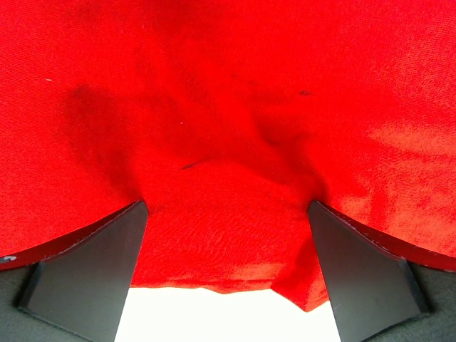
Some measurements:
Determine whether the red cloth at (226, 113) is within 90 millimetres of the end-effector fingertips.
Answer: yes
